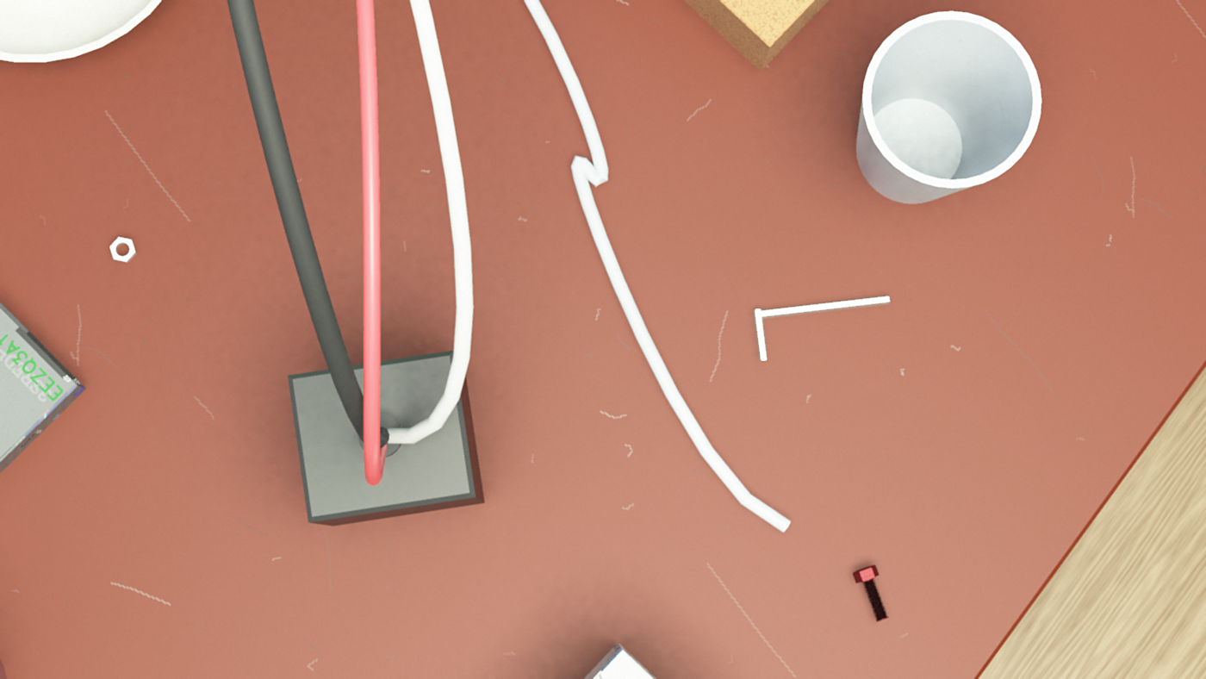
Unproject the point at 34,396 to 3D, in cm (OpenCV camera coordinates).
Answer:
(-24.3, 2.4, 103.7)

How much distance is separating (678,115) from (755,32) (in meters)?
0.066

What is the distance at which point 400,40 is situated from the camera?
3.519ft

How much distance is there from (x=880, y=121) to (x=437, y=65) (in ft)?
0.998

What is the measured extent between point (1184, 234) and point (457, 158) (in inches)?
15.10

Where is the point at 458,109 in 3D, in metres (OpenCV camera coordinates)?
(-0.064, -0.102, 1.070)

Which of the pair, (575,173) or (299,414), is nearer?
(299,414)

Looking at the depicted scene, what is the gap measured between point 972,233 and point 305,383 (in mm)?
308

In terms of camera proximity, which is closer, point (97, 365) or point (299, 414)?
point (299, 414)

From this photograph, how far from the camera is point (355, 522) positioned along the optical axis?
1.048 meters

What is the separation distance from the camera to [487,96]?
107.1 cm

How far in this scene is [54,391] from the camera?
40.83 inches

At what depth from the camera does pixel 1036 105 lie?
3.139 ft

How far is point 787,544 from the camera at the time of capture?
105.4 centimetres

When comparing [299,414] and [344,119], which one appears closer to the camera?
[299,414]

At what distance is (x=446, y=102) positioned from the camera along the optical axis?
82.8 cm

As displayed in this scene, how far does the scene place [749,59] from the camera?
1071 mm

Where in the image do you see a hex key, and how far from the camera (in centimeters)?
(806, 309), 106.0 centimeters
